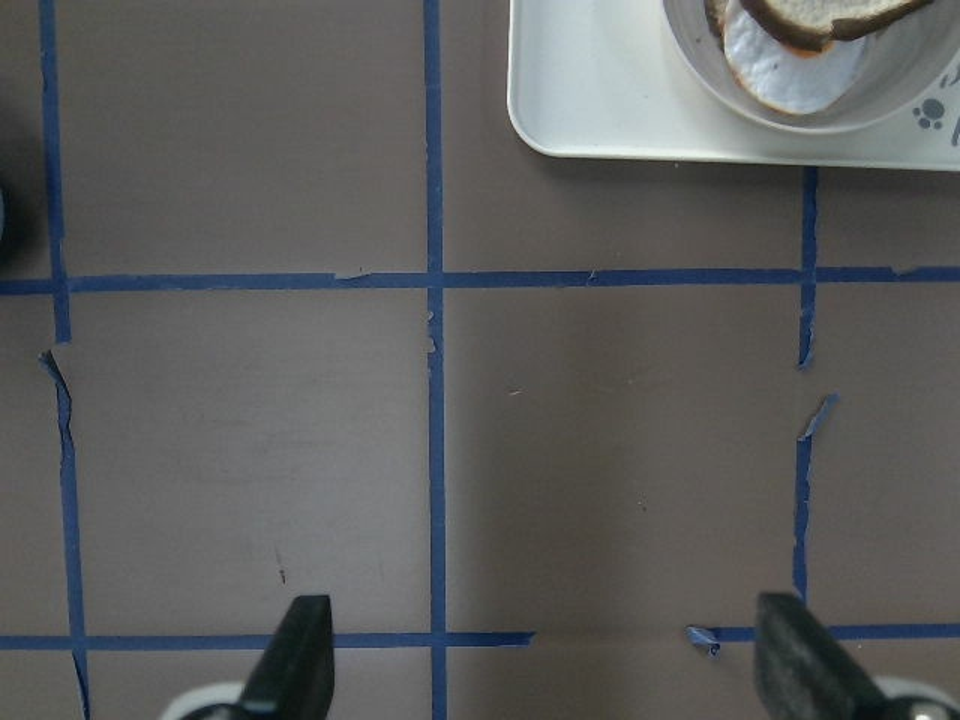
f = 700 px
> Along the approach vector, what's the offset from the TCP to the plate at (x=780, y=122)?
300mm.
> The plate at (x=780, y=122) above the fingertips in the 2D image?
Yes.
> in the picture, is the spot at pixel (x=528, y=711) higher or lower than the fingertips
Lower.
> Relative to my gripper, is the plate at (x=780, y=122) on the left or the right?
Right.
